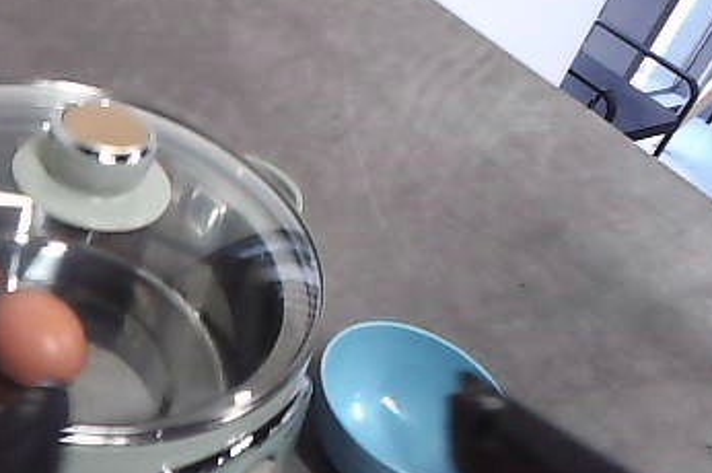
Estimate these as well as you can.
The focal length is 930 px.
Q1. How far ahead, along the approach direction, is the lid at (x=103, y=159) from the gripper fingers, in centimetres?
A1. ~26.1 centimetres.

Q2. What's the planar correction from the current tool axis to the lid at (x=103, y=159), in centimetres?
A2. 6.6 centimetres to the left, then 4.3 centimetres down.

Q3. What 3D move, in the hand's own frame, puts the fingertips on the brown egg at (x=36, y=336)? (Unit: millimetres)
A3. 112 millimetres to the left, then 148 millimetres down, then 303 millimetres forward.

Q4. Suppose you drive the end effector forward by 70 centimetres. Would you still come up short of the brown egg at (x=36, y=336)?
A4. No.

